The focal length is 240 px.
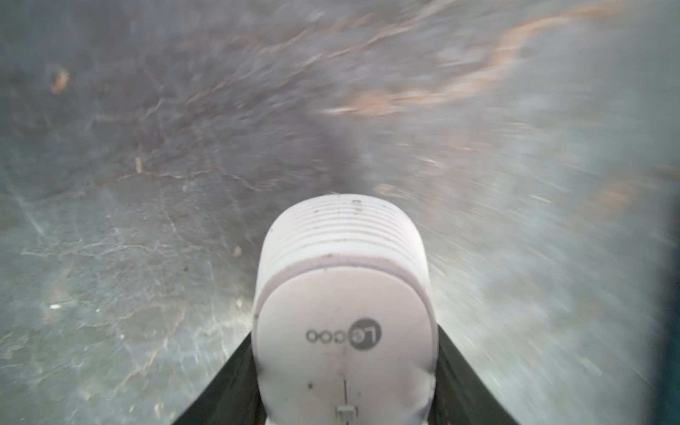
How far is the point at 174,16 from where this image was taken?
0.099 m

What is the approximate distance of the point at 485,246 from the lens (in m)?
0.140

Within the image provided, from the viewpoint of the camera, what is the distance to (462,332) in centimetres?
14.5

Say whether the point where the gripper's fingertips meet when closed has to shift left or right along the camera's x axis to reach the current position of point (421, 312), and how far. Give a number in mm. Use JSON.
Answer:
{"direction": "right", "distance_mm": 22}

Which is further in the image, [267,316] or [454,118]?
[454,118]

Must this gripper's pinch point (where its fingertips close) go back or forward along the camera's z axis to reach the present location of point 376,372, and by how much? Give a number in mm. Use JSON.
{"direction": "back", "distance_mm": 28}

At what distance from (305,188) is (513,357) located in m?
0.168

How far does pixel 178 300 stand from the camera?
0.375 feet

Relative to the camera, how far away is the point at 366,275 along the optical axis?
0.062 metres

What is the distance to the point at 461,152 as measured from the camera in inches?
5.09

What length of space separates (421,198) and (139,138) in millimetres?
135

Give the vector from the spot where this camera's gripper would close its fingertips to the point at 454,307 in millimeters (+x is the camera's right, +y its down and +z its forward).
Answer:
(66, 6, 47)

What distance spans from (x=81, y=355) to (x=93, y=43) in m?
0.129

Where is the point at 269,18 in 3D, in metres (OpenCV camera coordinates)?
(-0.033, -0.077, 0.105)

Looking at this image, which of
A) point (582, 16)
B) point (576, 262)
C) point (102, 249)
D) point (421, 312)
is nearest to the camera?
point (421, 312)

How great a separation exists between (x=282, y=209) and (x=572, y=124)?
0.172 metres

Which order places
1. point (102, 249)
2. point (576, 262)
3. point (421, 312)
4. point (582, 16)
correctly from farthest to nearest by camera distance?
point (576, 262), point (582, 16), point (102, 249), point (421, 312)

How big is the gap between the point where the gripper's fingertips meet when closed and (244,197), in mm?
74

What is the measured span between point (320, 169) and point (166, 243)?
79mm

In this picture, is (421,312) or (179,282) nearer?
(421,312)

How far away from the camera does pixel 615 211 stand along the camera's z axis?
0.154 meters

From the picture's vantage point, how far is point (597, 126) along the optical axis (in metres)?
0.143

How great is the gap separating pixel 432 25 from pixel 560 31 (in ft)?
0.250

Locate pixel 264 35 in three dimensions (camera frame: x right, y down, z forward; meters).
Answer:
(-0.035, -0.071, 0.106)

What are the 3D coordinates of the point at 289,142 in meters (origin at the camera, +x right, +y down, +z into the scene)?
(-0.026, -0.028, 0.113)

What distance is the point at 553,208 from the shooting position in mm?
145

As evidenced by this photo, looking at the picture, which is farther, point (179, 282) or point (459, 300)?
point (459, 300)
